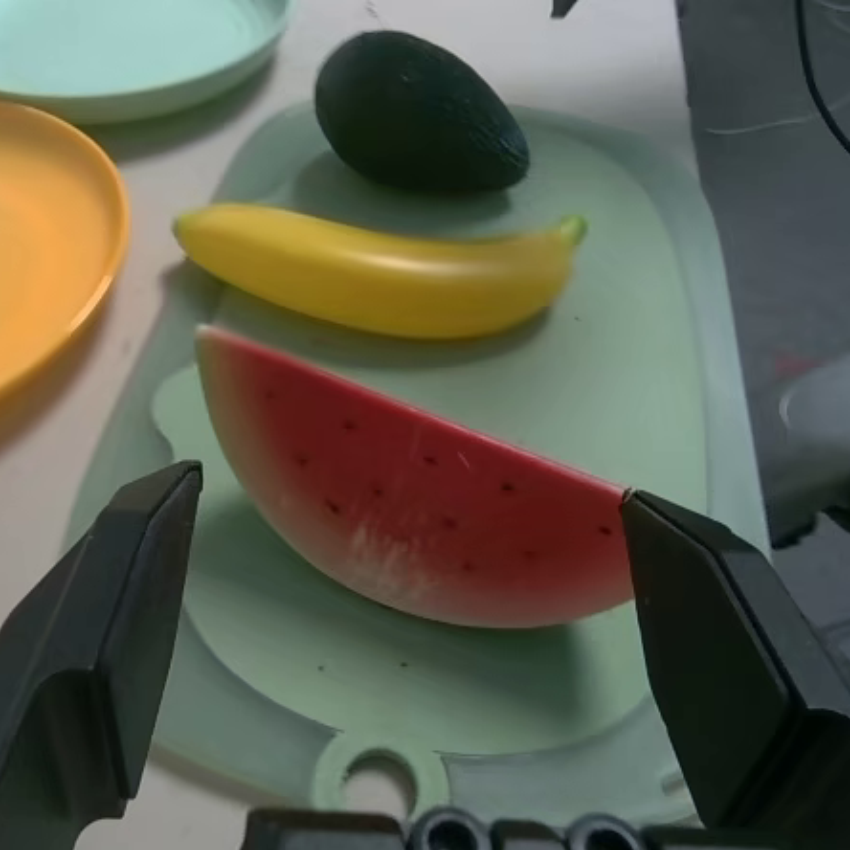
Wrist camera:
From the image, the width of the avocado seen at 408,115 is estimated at 8 centimeters.
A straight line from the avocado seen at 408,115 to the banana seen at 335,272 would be 9 centimeters long.
